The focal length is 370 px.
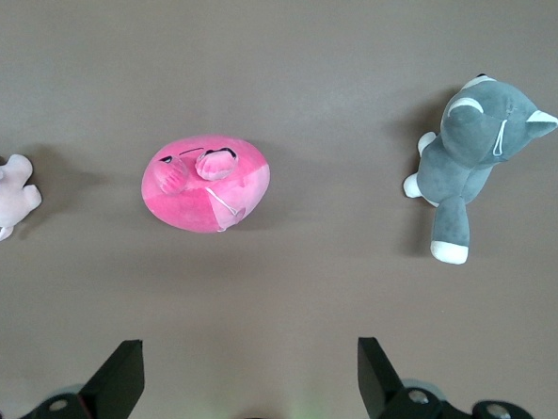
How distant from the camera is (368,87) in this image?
1.965 ft

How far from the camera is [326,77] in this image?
597mm

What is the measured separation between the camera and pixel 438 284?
65.4 cm

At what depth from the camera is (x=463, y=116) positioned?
463mm

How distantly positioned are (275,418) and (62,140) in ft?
2.116

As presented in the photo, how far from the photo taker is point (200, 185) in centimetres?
47.6

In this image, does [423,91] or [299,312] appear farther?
[299,312]

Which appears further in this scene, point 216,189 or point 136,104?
point 136,104

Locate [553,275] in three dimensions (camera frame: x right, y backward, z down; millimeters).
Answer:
(492, -650, 118)

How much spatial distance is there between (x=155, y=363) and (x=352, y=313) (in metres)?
0.384

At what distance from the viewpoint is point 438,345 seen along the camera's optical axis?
0.674m

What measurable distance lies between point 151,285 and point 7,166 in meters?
0.304

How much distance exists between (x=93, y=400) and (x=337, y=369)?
644 mm

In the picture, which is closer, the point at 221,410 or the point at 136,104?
the point at 136,104

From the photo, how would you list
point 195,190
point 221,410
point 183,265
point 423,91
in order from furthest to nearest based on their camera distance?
point 221,410, point 183,265, point 423,91, point 195,190

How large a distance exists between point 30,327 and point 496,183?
884mm

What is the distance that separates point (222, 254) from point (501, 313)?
0.518 m

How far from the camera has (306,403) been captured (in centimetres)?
69.7

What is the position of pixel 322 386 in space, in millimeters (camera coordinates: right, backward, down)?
(83, -691, 338)

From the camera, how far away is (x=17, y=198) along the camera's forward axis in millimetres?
587

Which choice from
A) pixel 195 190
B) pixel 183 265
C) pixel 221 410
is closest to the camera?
pixel 195 190

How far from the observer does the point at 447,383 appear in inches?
27.07

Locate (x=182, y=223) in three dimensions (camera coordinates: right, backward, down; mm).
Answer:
(-143, -536, 21)
